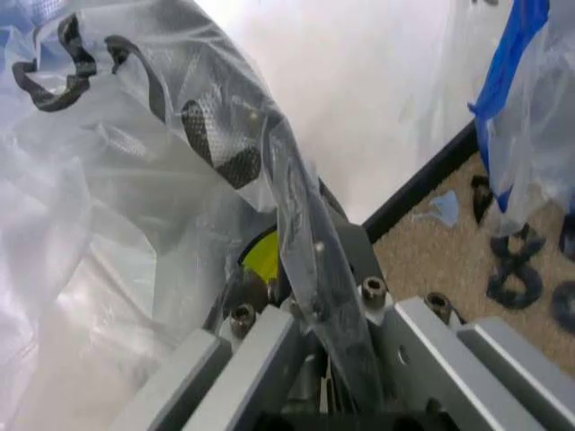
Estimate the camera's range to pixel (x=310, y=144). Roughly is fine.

About 42 cm.

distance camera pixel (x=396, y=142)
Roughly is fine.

About 45 cm.

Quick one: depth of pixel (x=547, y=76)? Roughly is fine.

About 31 cm.

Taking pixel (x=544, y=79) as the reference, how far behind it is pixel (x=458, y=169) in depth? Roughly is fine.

About 19 cm.

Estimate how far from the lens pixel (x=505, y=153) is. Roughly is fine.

About 34 cm.

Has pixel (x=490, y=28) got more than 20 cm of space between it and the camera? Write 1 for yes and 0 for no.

1

